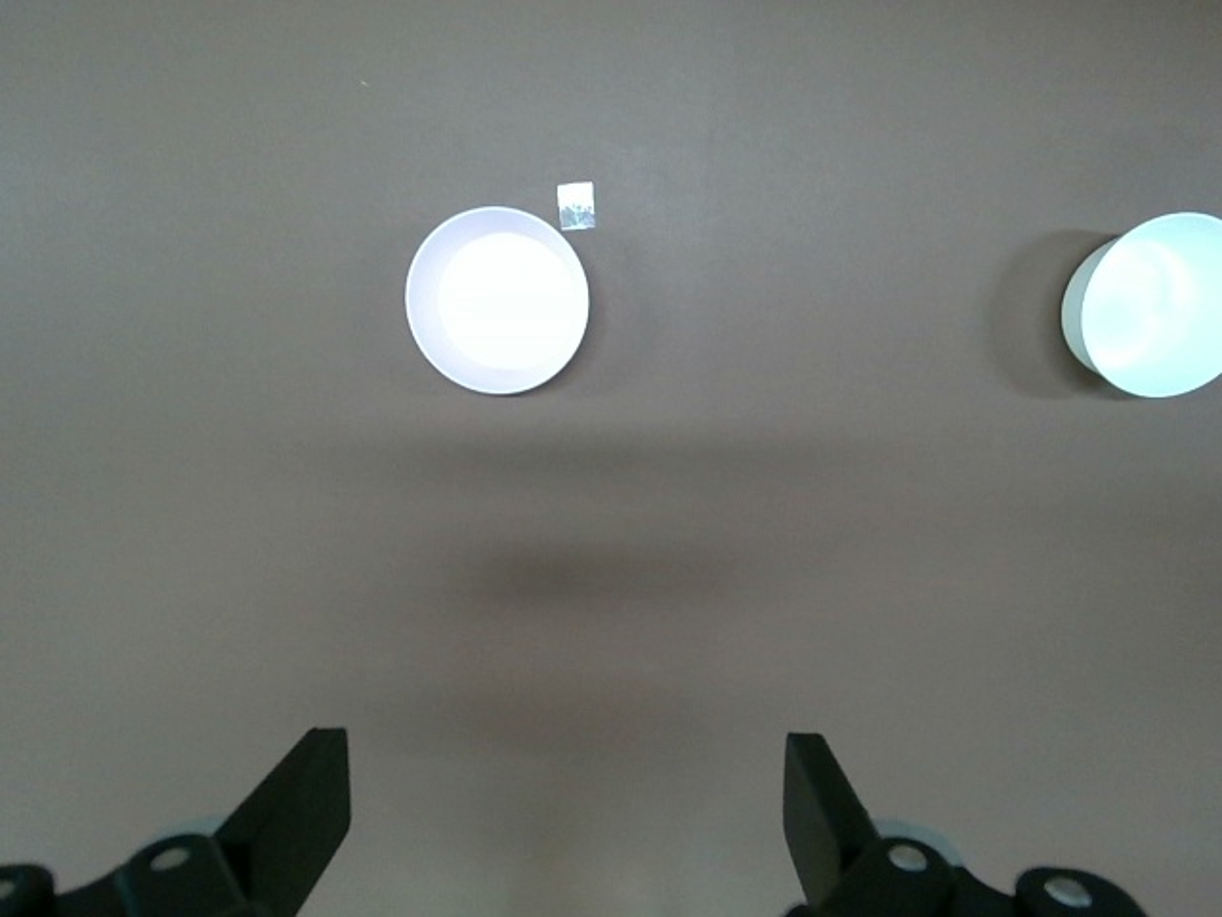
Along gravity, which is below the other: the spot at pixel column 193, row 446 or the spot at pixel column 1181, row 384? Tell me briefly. It's the spot at pixel column 193, row 446.
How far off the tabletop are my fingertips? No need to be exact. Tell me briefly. The tips are 15 inches up.
